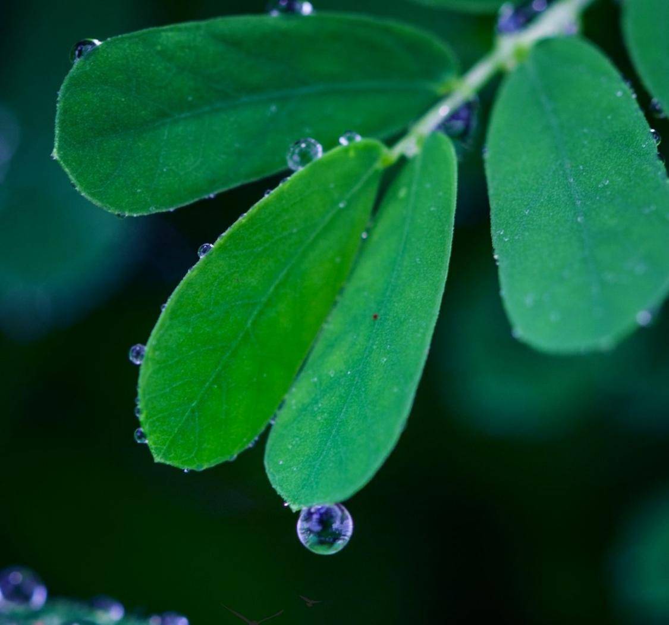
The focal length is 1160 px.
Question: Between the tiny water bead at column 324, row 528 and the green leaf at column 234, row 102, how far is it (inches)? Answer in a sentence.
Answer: A string stretched from the green leaf at column 234, row 102 to the tiny water bead at column 324, row 528 would measure 0.6 in.

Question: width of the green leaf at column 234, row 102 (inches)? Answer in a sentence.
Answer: A grasp on the green leaf at column 234, row 102 requires a jaw opening of about 0.2 in.

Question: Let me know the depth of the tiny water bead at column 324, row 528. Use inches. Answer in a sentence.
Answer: In this image, the depth of the tiny water bead at column 324, row 528 is roughly 1.6 in.

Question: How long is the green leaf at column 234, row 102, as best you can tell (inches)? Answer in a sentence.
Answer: In real life, the green leaf at column 234, row 102 is about 0.6 in long.

